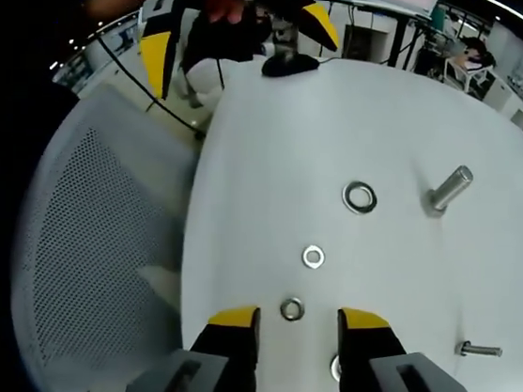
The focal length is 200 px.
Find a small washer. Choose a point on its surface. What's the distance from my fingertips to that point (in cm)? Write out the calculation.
Where the fingertips would meet: pixel (297, 314), depth ≈ 12.5 cm
Small washer: pixel (292, 310), depth ≈ 14.6 cm
Ahead = object depth − fingertip depth = 14.6 − 12.5 = 2.1 cm
Right of the fingertips ≈ -0.3 cm
Down from the fingertips ≈ 0.7 cm
Total distance = √(ahead² + right² + down²) = √(2.1² + (-0.3)² + 0.7²) = 2.2 cm
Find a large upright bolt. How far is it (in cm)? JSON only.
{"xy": [449, 189], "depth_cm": 14.1}
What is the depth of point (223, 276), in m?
0.157
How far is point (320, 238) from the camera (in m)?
0.169
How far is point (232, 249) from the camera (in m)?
0.166
